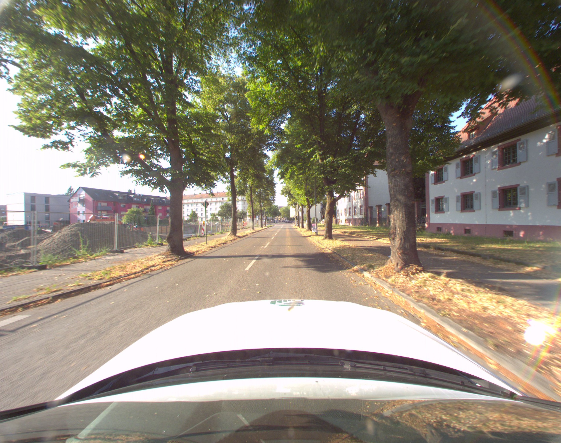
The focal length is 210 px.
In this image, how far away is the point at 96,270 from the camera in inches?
288

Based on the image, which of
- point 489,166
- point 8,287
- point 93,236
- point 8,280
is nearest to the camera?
point 8,287

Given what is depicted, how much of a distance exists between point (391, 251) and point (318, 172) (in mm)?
9942

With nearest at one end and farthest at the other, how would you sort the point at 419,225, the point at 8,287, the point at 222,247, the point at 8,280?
1. the point at 8,287
2. the point at 8,280
3. the point at 222,247
4. the point at 419,225

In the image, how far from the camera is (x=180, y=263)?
8.66 metres

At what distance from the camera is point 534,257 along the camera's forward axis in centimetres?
608

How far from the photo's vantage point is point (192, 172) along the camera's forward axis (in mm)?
11095

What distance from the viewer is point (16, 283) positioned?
5671mm

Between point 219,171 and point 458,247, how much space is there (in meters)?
12.0

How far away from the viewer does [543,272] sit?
5.09 metres

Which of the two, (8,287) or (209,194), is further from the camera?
(209,194)

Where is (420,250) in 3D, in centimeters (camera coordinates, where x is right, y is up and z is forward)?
(619, -135, 953)

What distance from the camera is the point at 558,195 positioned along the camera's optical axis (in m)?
11.8

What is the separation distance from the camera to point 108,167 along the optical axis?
1092 centimetres

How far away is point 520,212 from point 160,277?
20705 mm

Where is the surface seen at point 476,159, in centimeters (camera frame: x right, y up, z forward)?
(1534, 481, 1678)

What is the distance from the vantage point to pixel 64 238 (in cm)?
1852

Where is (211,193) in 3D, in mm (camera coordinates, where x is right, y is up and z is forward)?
(-7792, 2822, 22565)

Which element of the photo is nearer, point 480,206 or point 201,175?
point 201,175

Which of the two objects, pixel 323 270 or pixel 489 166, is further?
pixel 489 166

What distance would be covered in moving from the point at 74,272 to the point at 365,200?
133 feet

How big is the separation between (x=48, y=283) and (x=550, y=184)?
22892 millimetres

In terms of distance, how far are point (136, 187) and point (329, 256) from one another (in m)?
9.88
